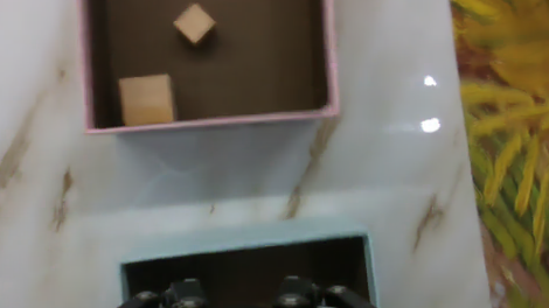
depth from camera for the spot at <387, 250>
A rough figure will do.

15 inches

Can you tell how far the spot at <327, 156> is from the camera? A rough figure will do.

15 inches

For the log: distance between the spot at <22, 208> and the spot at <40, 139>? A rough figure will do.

2 inches

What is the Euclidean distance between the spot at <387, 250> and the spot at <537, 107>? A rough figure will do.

6 inches

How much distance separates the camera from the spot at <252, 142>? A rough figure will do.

14 inches

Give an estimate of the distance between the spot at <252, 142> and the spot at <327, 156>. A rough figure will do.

2 inches

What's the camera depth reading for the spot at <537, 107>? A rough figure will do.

15 inches

